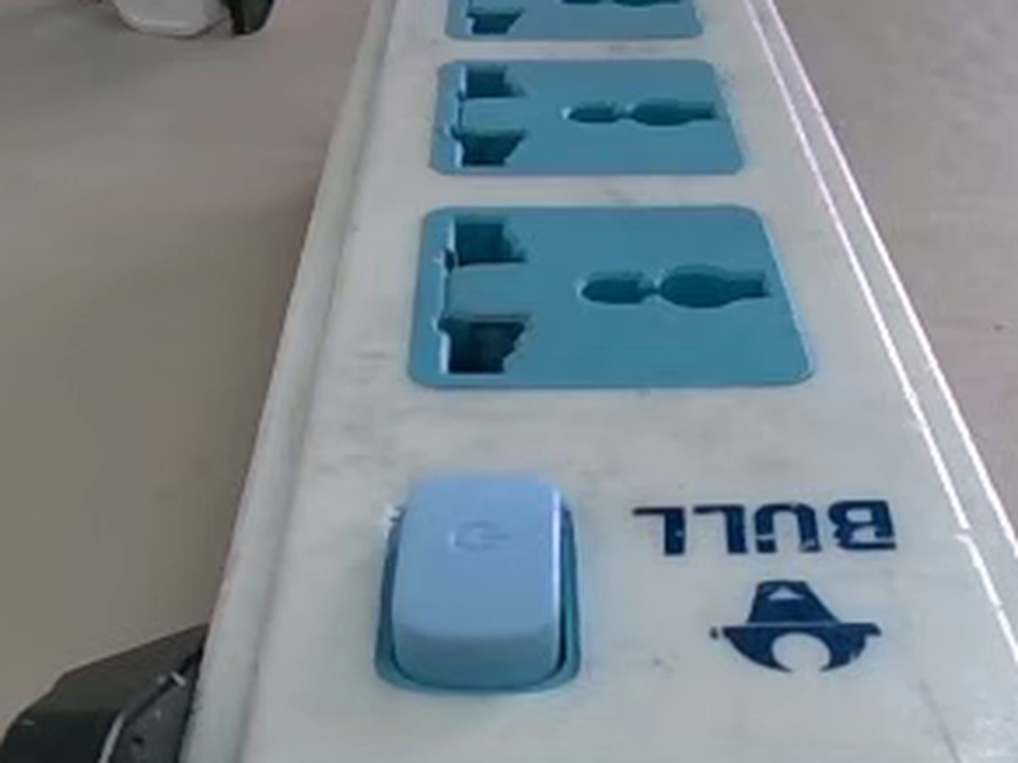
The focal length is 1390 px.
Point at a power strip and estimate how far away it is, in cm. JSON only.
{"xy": [641, 705], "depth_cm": 8.4}
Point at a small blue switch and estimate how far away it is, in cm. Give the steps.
Location: (477, 582)
Edges: (390, 582), (564, 582)
Size in pixels = 564 − 390 = 174 px
Real size ≈ 1.1 cm
Distance = focal length × real size / size in pixels = 1390 × 1.1 / 174 = 8.8 cm
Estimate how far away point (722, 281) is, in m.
0.12
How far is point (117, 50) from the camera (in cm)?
25.1
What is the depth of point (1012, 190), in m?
0.21
